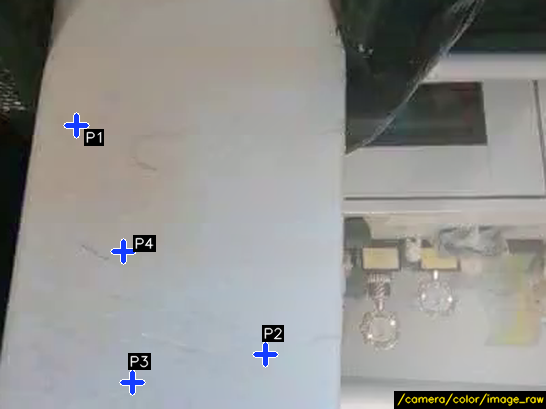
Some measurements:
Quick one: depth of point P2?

0.071 m.

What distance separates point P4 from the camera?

0.072 m.

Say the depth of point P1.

0.075 m.

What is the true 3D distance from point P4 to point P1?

0.019 m.

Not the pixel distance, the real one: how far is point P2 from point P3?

0.017 m.

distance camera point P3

0.069 m.

